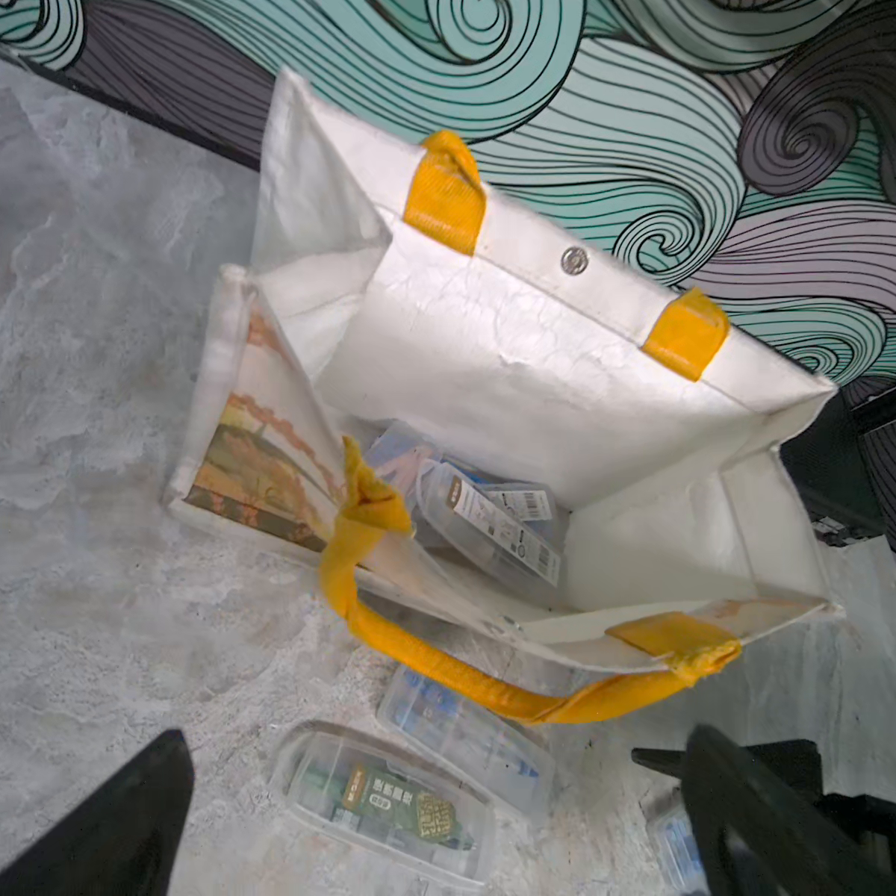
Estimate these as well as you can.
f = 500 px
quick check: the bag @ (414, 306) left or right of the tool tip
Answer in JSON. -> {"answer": "left"}
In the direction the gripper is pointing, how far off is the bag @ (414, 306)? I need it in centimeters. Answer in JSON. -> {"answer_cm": 21.7}
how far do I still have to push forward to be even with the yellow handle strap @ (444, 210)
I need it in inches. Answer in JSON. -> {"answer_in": 8.4}
